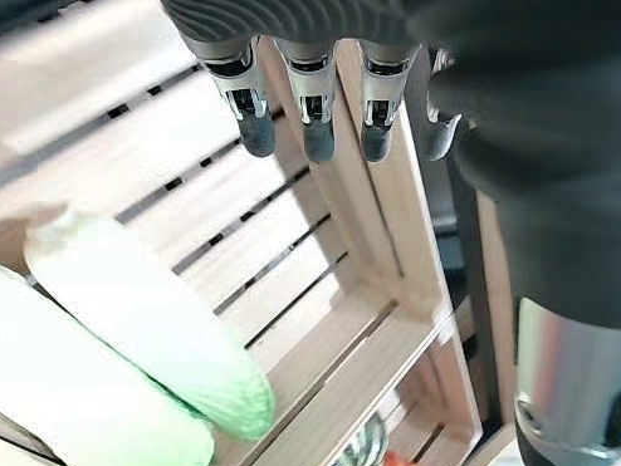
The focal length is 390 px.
The camera is separated from pixel (611,413) by 7.1 centimetres.
Pixel (284,456) lies at roughly 41.9 centimetres from the camera.
Pixel (438,285) and pixel (607,398) differ in depth, and the closer of them is pixel (607,398).
Pixel (469,104) appears at a camera distance of 6.0 centimetres.
